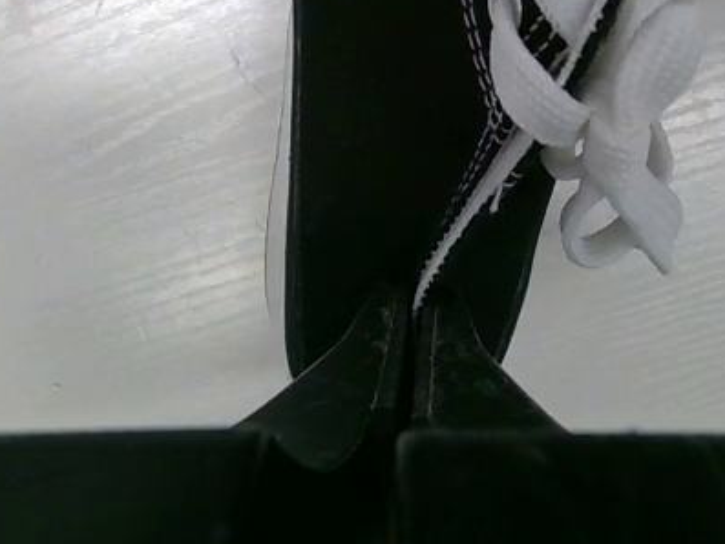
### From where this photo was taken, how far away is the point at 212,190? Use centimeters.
18.2 centimeters

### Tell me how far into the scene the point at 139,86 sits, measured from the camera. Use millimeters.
173 millimeters

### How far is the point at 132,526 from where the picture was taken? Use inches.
1.3 inches

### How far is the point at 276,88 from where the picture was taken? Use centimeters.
17.2 centimeters

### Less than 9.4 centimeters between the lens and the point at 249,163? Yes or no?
no

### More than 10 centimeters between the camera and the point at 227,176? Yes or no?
yes

